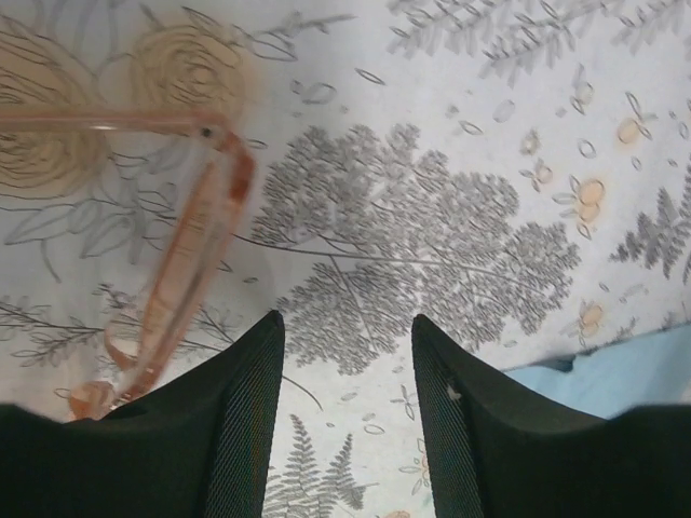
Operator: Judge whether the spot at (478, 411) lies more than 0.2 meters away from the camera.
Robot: nope
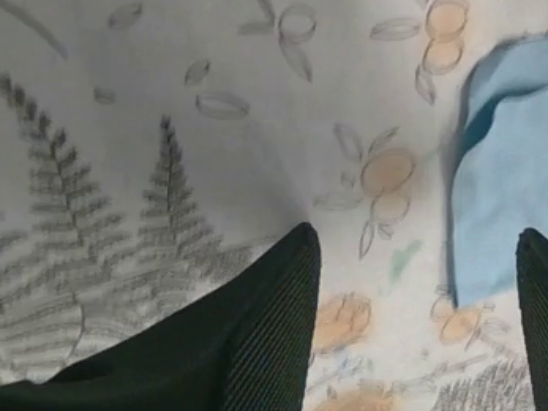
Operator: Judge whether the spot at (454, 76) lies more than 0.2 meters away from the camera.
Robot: nope
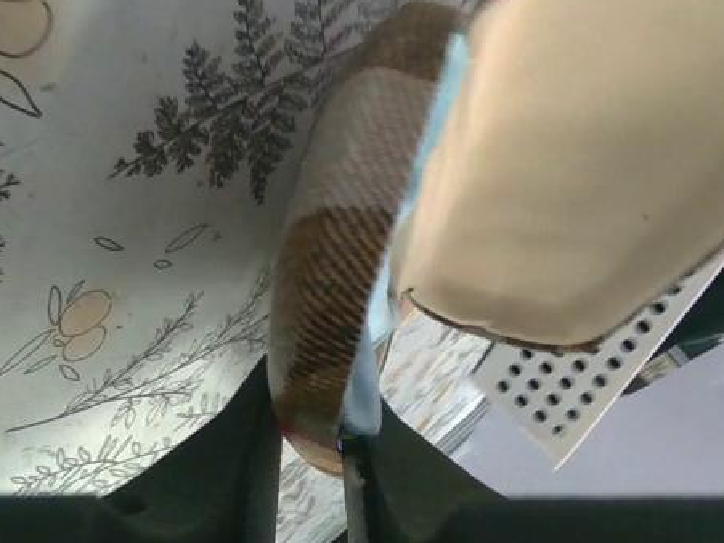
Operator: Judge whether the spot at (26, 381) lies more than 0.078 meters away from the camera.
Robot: yep
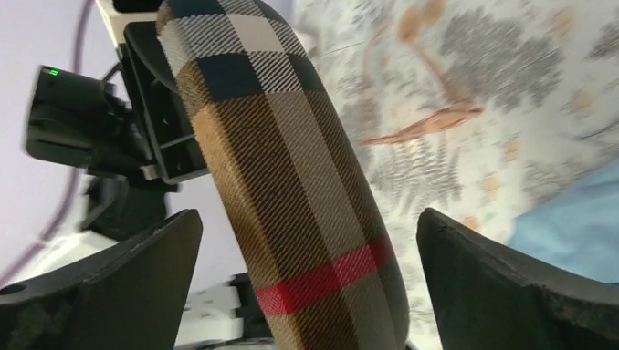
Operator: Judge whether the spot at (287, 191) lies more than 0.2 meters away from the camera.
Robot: nope
